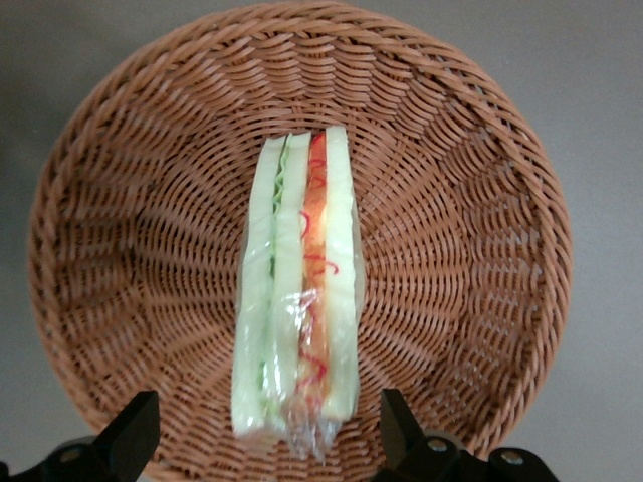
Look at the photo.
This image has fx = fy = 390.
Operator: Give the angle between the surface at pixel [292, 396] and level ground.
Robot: 15°.
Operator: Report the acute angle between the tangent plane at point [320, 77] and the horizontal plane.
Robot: 56°.
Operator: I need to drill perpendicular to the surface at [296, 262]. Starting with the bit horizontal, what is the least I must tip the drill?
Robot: 45°.
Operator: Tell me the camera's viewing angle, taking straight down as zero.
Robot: 11°.
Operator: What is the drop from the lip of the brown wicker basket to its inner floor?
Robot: 4.7 centimeters.
